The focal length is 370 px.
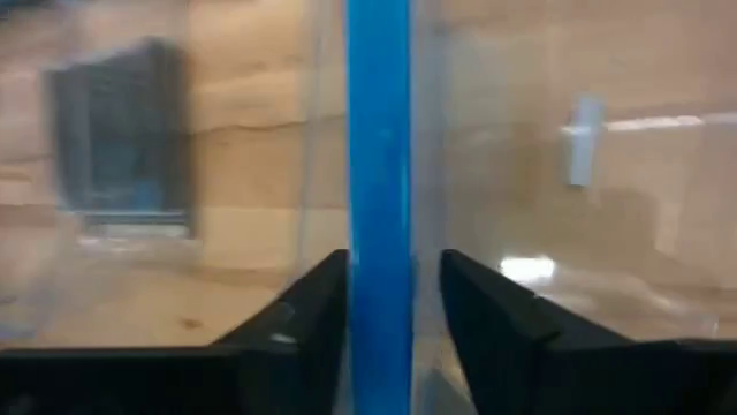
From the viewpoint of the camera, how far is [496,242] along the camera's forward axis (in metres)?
0.190

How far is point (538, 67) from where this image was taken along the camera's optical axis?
17.5 centimetres

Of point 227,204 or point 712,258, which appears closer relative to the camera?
point 712,258

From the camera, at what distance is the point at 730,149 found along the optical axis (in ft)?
0.488

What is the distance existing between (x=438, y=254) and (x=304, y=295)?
138 millimetres

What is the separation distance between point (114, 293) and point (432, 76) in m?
0.347

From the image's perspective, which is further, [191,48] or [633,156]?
[191,48]

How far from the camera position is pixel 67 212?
0.374m

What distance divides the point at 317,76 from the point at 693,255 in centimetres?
21.5

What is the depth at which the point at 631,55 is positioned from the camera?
0.159 m

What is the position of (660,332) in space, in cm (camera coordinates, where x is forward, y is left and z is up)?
(16.2, -12.8, -5.4)

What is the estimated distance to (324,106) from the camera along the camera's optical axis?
23.8 cm

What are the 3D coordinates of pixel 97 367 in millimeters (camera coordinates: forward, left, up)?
(34, 25, -14)

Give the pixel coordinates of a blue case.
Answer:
(380,173)

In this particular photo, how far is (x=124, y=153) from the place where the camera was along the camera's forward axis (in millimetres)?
323

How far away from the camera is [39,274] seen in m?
0.404

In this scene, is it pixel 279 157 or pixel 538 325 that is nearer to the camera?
pixel 538 325

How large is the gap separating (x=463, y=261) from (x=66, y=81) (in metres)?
0.421
